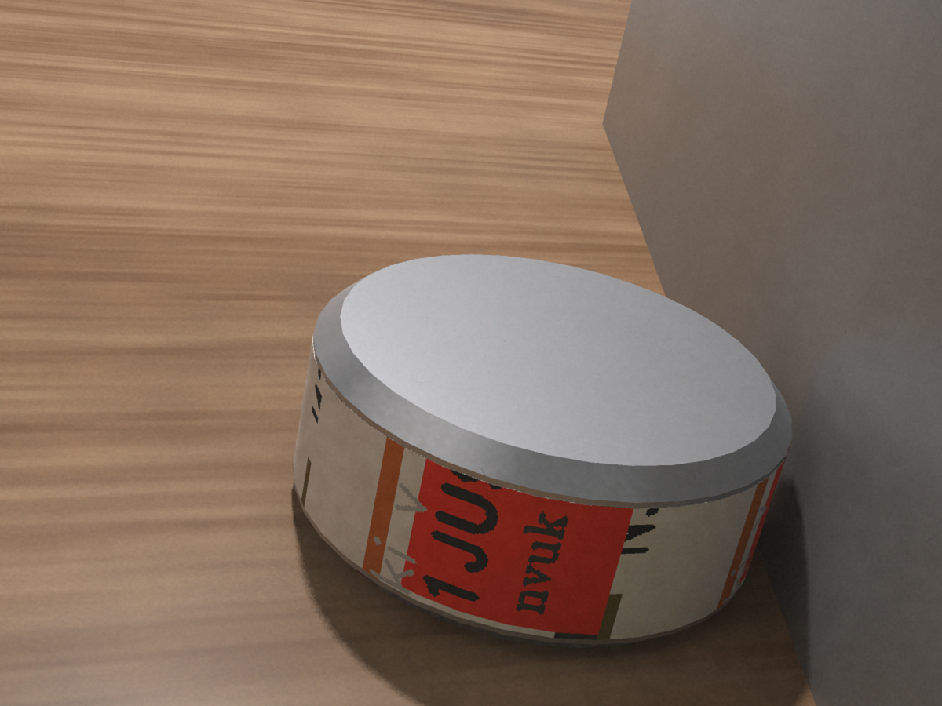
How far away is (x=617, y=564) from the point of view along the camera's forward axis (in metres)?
0.213

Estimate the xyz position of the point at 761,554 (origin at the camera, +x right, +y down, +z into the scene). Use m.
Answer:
(0.054, 0.038, 0.261)

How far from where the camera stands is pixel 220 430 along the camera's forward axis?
26.5cm

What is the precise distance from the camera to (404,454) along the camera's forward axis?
21.3 cm

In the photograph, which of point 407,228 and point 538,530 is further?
point 407,228

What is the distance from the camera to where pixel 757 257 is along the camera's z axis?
0.291 m

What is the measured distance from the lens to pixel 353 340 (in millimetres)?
230

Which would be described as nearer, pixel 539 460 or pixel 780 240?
pixel 539 460

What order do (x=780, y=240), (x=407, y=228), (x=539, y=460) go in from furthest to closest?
(x=407, y=228) > (x=780, y=240) > (x=539, y=460)

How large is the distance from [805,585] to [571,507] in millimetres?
53

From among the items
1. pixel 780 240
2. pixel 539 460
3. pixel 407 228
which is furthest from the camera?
pixel 407 228

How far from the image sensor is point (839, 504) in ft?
0.745

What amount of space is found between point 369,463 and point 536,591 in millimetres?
33

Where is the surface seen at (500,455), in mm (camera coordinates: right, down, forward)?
(4, 15, 208)

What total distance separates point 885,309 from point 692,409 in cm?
3.5

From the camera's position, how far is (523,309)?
0.834 feet

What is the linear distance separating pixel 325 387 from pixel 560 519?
0.149 ft

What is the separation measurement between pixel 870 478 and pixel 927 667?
3.7cm

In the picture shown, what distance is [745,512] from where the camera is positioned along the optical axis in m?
0.224

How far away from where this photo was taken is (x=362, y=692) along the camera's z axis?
0.677 feet

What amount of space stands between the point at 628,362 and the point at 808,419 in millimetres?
34

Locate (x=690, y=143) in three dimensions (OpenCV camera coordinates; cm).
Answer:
(5.8, -5.5, 36.5)
